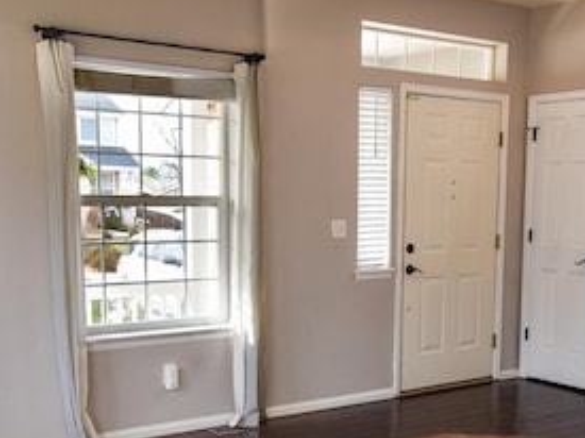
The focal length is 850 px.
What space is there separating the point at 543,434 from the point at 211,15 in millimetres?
3036

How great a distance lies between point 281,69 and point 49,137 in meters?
1.48

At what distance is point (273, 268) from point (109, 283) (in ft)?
3.23

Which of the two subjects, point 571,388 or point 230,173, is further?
point 571,388

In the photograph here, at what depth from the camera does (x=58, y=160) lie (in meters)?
4.33

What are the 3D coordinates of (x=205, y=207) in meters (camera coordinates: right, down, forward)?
(-0.50, -0.06, 5.02)

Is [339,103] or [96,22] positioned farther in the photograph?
[339,103]

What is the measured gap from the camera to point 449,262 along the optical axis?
593cm

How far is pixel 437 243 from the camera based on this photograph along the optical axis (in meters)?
5.86

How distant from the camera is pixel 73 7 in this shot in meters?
4.46

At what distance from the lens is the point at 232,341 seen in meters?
5.01

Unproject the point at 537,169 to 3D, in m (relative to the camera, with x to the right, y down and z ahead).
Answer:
(1.78, -0.36, 6.16)

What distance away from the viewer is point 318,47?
5275 mm

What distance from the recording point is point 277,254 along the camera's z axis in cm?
516

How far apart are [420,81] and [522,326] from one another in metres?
2.00

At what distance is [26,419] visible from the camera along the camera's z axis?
438cm

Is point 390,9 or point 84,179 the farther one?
point 390,9

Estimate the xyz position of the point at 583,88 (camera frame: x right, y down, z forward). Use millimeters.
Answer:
(2011, -895, 5874)

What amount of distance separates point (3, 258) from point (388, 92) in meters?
2.63

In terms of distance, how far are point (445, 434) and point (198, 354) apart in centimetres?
150

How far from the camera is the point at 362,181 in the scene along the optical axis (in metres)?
5.53
